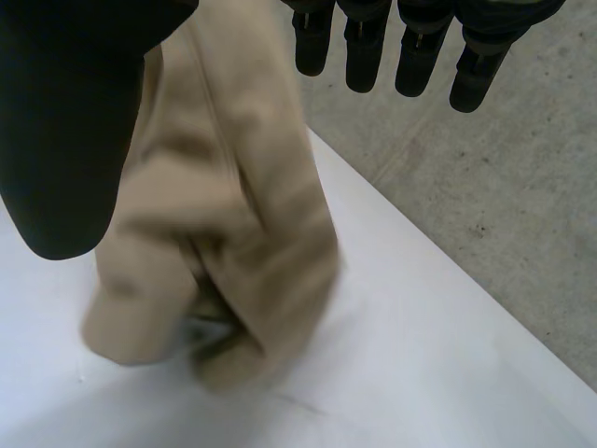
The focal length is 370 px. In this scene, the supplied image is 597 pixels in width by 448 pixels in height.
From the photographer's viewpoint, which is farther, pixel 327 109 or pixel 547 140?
pixel 327 109

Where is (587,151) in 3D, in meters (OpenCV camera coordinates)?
(0.436, -0.103, 0.543)

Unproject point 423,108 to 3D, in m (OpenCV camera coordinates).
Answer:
(0.236, -0.207, 0.676)

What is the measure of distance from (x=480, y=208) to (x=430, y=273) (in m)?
0.17

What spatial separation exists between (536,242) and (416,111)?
12.01 inches

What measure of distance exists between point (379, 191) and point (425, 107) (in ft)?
0.59

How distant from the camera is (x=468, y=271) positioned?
657mm

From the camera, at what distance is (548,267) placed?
1.926 feet

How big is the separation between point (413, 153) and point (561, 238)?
277mm

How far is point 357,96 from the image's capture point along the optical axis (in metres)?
0.75

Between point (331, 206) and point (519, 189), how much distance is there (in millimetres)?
322

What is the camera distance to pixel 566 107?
1.807ft

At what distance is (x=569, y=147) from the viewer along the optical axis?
21.86 inches

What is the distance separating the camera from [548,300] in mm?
592

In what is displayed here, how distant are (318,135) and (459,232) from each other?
35.5 centimetres

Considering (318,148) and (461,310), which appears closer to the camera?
(461,310)

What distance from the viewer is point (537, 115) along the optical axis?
573 mm

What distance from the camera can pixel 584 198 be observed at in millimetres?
552

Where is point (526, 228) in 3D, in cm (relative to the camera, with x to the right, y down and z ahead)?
(38.0, 1.2, 59.9)

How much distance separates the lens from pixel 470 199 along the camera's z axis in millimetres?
645
